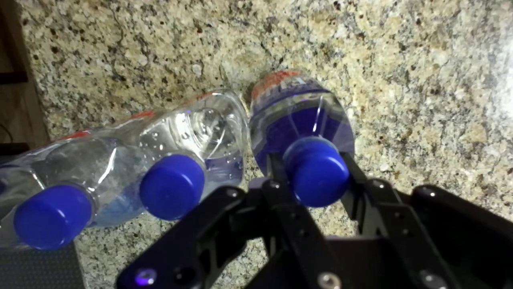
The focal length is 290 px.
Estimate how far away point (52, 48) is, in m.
0.297
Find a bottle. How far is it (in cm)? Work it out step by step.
Position in the image: (299, 127)
Endpoints: (251, 138), (354, 138)
Apparent size = 354 - 251 = 103 px
True size ~ 6.8 cm
Distance from the camera = focal length * true size / apparent size = 290 * 6.8 / 103 = 19.1 cm
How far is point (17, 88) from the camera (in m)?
1.178
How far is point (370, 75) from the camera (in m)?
0.302
